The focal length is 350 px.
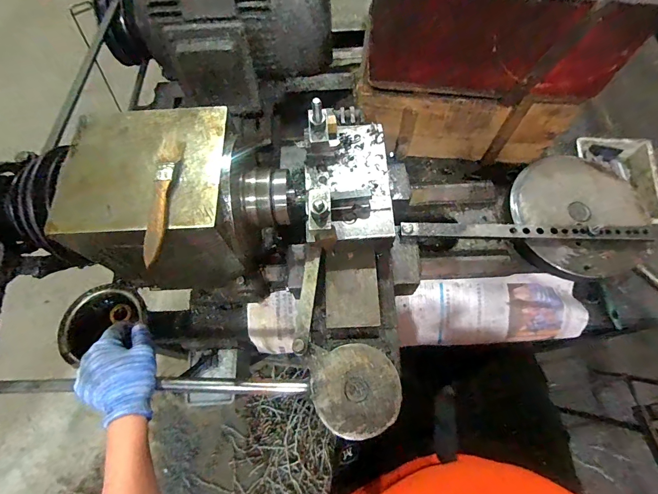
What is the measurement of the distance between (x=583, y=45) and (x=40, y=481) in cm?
193.8

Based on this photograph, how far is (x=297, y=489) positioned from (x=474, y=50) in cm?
123.4

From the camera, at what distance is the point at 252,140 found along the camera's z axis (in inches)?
26.13

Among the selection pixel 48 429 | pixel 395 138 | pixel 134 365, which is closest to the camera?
pixel 134 365

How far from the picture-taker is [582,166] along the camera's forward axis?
533 millimetres

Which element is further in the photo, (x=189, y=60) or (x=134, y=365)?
(x=189, y=60)

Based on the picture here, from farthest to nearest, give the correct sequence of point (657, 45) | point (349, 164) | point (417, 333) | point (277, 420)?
1. point (657, 45)
2. point (277, 420)
3. point (417, 333)
4. point (349, 164)

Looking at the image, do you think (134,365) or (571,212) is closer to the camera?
(134,365)

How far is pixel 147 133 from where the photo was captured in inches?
15.62

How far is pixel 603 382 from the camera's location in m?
1.188

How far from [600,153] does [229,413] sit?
4.123 feet

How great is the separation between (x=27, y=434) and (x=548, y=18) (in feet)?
6.158

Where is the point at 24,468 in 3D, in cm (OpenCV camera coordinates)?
(-107.2, 77.9, 124.3)

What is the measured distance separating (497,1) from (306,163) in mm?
307

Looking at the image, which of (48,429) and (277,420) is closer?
(277,420)

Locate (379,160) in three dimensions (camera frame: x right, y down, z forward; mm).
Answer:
(69, -118, 486)

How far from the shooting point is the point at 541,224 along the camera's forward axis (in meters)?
0.499

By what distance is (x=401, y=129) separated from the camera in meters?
0.641

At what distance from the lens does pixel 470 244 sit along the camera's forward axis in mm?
537

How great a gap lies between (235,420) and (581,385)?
1.189 m

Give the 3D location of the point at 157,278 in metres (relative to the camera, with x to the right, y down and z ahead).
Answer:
(-0.247, 0.045, 0.508)

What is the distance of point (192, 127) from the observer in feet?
1.282

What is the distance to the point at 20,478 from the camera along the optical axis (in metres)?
1.223
